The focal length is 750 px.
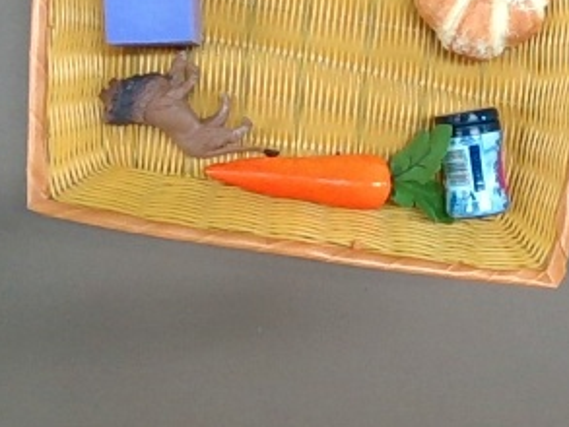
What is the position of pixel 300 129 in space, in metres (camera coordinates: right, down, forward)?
(0.013, -0.067, 0.593)

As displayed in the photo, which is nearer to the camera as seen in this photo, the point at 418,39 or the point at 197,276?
the point at 418,39

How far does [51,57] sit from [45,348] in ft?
0.791

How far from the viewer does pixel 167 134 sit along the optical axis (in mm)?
583

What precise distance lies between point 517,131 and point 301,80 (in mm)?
173

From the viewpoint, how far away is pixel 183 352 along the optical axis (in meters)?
0.628

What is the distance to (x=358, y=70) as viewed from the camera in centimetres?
58.2

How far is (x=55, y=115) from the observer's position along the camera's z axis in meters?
0.555

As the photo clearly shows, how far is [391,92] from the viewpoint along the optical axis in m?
0.582

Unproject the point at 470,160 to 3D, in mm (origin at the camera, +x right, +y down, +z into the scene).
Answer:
(137, -39, 541)

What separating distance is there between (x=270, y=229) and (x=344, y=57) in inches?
5.78

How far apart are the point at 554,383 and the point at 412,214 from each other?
0.620 ft

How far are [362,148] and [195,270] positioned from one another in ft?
0.546

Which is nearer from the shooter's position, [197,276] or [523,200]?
[523,200]

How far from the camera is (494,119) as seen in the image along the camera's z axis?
0.545m

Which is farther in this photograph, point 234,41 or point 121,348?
point 121,348

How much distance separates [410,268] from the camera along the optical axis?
54.7 cm

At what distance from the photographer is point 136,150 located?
0.601 metres

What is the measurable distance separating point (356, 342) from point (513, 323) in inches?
5.11

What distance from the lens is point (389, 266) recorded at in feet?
1.795

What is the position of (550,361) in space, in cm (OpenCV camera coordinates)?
(22.0, 12.3, 60.6)
